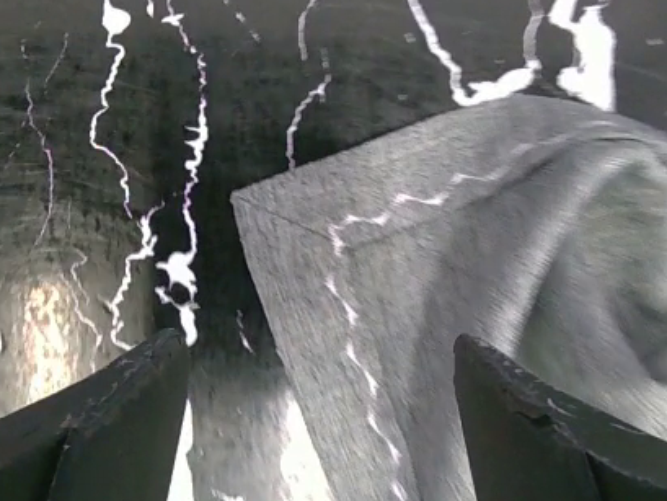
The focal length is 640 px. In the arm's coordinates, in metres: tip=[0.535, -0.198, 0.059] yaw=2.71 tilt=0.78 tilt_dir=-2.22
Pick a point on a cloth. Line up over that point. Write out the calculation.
Cloth: pixel (543, 227)
Going straight down, the gripper lands at: (299, 318)
Gap right in the image ~ 0.072 m
Gap up in the image ~ 0.027 m
Image right, in the arm's axes = (cos(yaw), sin(yaw)) = (cos(2.71), sin(2.71)) = (-0.908, 0.418)
Image up, in the arm's axes = (-sin(yaw), cos(yaw)) = (-0.418, -0.908)
Move = gap right * image right + gap up * image up = 0.072 * (-0.908, 0.418) + 0.027 * (-0.418, -0.908) = (-0.077, 0.006) m
New position = tip + move = (0.535, -0.198) + (-0.077, 0.006) = (0.458, -0.192) m
Length of the move = sqrt((-0.077)**2 + 0.006**2) = 0.077 m
Lined up before moving (within 0.02 m)? 0.077 >= 0.02, so no
